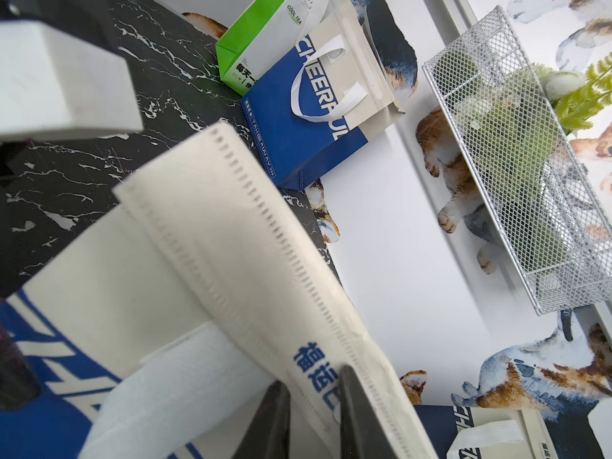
The distance between the lens and the point at column 417, row 351 is 0.557 meters.
Judging by eye, the point at column 376, row 58 is 0.445 meters from the camera.
The camera is separated from the point at column 270, row 39 by 0.481 meters.
The point at column 567, row 88 lies at roughly 0.291 meters from the camera.
Behind the point at column 554, row 79, at a greater camera distance, sits the point at column 261, row 36, by 0.181 meters.
From the viewpoint of this photo, the point at column 462, row 379 is 0.515 meters away.
